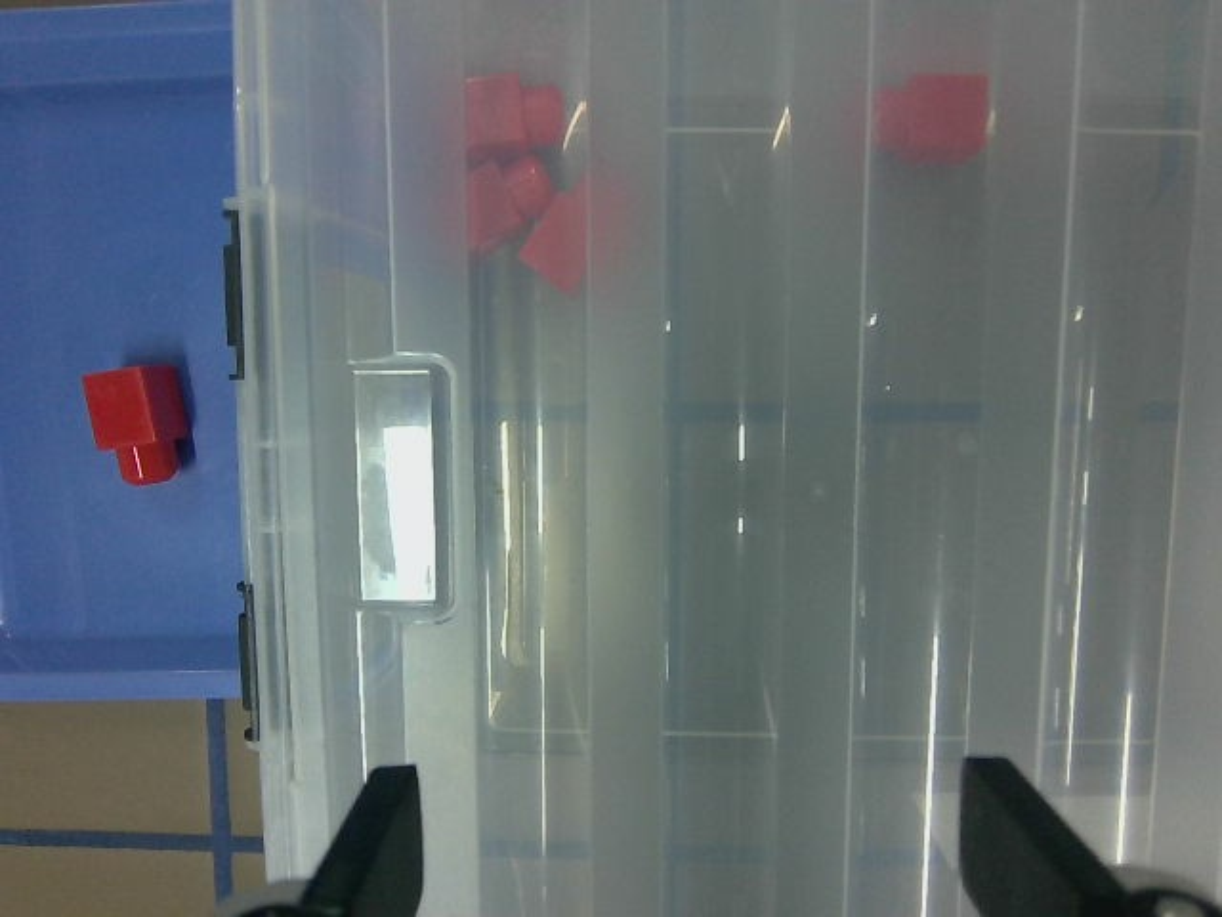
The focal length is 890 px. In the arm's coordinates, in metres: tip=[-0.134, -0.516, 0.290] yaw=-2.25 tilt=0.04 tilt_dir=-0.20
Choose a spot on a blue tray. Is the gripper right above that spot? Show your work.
Blue tray: at (121, 572)
Going straight down, the gripper lands at: (657, 533)
Gap right in the picture ≈ -0.279 m
Gap up in the picture ≈ -0.018 m
Picture right, in the arm's axes = (cos(yaw), sin(yaw)) = (cos(-2.25), sin(-2.25)) = (-0.628, -0.778)
Picture up, in the arm's axes = (-sin(yaw), cos(yaw)) = (0.778, -0.628)
Move = gap right × picture right + gap up × picture up = -0.279 × (-0.628, -0.778) + (-0.018) × (0.778, -0.628) = (0.161, 0.228) m
New position = tip + move = (-0.134, -0.516) + (0.161, 0.228) = (0.027, -0.288) m
Distance to move = √(0.161² + 0.228²) = 0.279 m
Lined up (within 0.02 m)? 0.279 ≥ 0.02, so no
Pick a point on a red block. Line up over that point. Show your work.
Red block: at (138, 415)
Going straight down, the gripper lands at: (657, 533)
Gap right in the picture ≈ -0.247 m
Gap up in the picture ≈ 0.064 m
Picture right, in the arm's axes = (cos(yaw), sin(yaw)) = (cos(-2.25), sin(-2.25)) = (-0.628, -0.778)
Picture up, in the arm's axes = (-sin(yaw), cos(yaw)) = (0.778, -0.628)
Move = gap right × picture right + gap up × picture up = -0.247 × (-0.628, -0.778) + 0.064 × (0.778, -0.628) = (0.205, 0.152) m
New position = tip + move = (-0.134, -0.516) + (0.205, 0.152) = (0.071, -0.364) m
Distance to move = √(0.205² + 0.152²) = 0.255 m
Lined up to begin with (within 0.02 m)? 0.255 ≥ 0.02, so no
